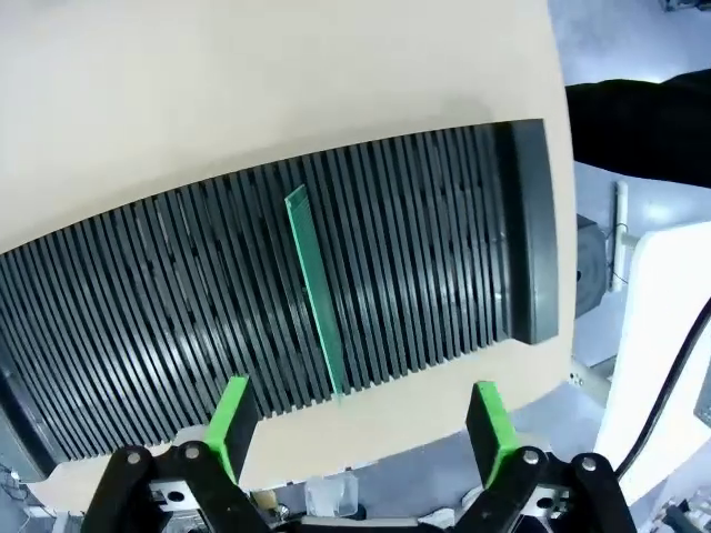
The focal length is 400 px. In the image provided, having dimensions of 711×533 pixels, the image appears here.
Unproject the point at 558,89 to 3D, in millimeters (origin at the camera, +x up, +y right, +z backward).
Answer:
(170, 184, -298)

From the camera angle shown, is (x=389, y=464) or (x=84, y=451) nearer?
(x=84, y=451)

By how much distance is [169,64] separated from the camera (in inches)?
8.75

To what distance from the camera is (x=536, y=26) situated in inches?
10.94

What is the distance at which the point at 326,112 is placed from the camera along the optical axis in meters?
0.26

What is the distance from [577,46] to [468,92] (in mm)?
1465

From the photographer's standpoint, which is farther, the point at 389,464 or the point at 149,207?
the point at 389,464

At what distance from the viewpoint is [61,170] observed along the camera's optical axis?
0.22 metres

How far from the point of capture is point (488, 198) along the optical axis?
0.925 feet

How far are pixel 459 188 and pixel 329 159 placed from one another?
96mm

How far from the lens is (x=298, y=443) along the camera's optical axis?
32.2 cm

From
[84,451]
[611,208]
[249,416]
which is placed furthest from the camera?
[611,208]

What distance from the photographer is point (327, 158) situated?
24.8 centimetres

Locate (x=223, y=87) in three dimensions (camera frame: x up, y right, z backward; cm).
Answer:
(12.8, -8.8, -23.7)

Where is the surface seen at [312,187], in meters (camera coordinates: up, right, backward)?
(0.058, -0.027, -0.250)

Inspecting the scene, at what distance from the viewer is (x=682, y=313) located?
0.45m

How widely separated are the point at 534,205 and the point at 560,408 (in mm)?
1800

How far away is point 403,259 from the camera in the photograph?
280mm

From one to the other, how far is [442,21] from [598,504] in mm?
317

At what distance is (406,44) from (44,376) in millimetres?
370

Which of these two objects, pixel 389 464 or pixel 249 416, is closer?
pixel 249 416

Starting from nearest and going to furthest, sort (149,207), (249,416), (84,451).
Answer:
1. (249,416)
2. (149,207)
3. (84,451)

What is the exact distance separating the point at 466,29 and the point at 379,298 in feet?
0.74
